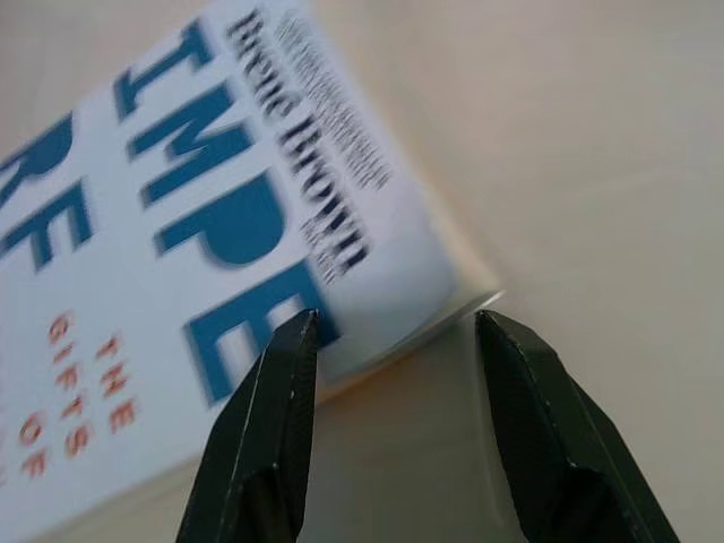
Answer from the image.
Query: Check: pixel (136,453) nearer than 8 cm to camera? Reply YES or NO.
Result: NO
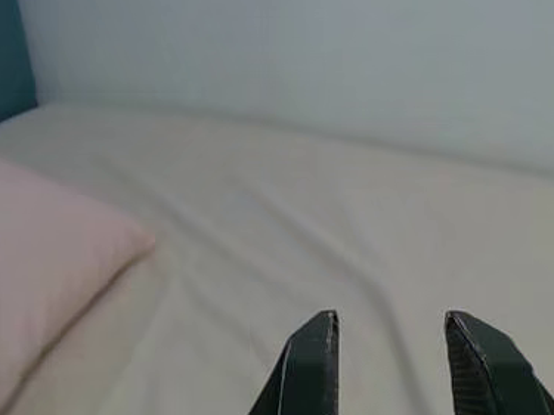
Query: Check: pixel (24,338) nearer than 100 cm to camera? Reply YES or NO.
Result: YES
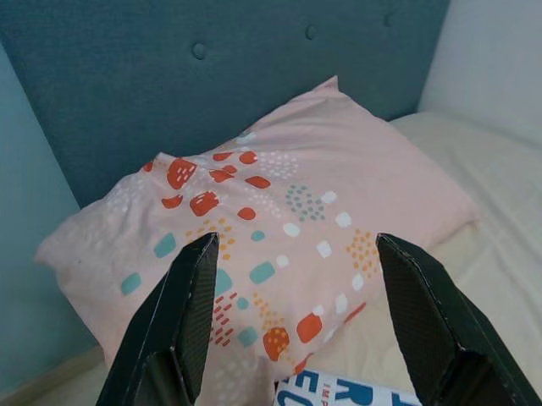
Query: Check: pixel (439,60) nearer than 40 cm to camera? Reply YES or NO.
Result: NO
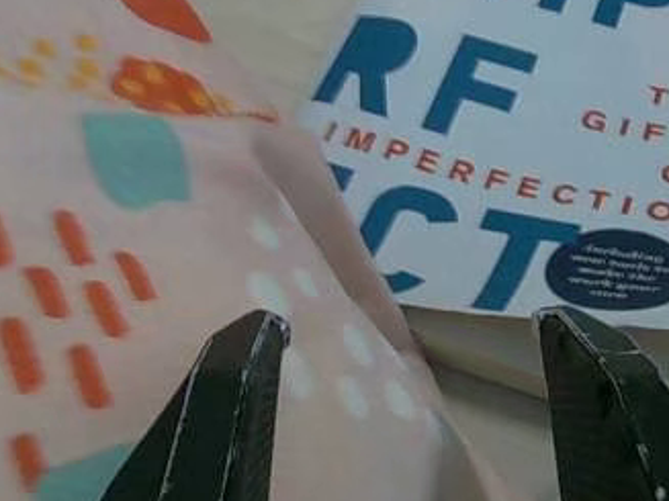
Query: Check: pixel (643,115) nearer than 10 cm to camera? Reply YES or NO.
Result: NO
